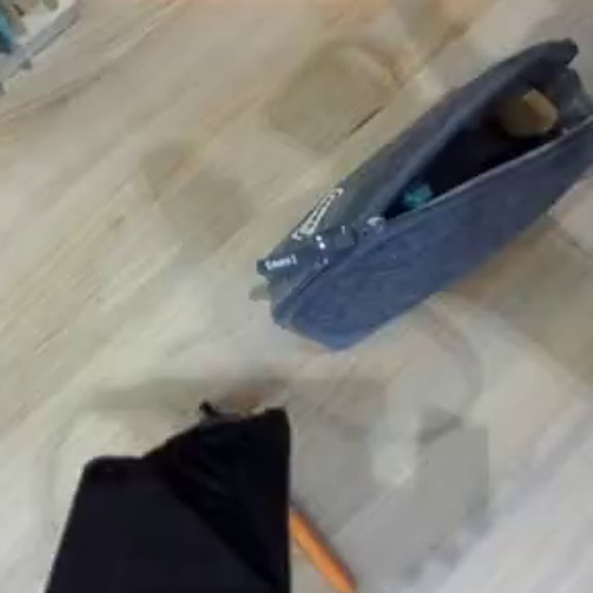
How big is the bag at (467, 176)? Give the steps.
True span ≈ 24.1 cm
Opposite edges: (284, 325), (581, 85)
Span in pixels = √((581 − 284)² + (325 − 85)²) = 382 px
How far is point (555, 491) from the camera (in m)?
0.474
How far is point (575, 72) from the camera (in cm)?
46.6
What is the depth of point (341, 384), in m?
0.472
